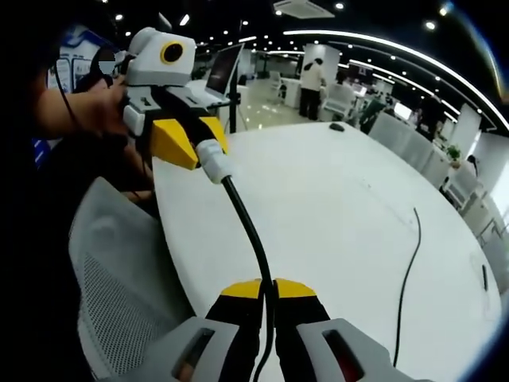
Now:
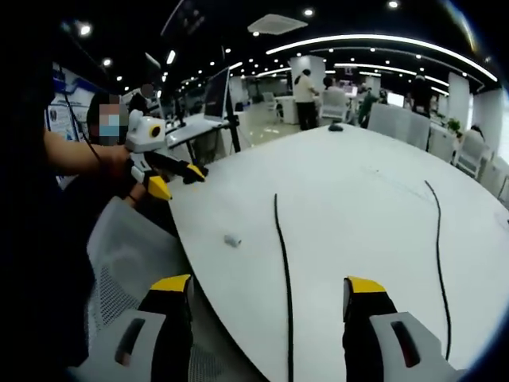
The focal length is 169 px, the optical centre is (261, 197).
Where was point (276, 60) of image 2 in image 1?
[291, 42]
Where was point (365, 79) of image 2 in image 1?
[376, 82]
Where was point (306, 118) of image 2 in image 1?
[308, 104]
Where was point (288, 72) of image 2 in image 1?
[300, 56]
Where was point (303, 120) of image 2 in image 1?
[304, 106]
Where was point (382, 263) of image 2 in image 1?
[354, 285]
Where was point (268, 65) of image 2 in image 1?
[282, 45]
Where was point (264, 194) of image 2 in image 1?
[253, 188]
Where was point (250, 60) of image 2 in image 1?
[265, 37]
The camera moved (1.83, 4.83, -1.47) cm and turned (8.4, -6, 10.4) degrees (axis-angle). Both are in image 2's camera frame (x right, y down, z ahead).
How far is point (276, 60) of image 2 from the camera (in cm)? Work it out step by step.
Match in image 1: (291, 42)
Lens distortion: too large to triangulate
Depth ≈ 447.8 cm
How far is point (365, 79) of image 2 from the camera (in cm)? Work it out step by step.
Match in image 1: (376, 82)
Lens distortion: too large to triangulate
Depth ≈ 341.7 cm
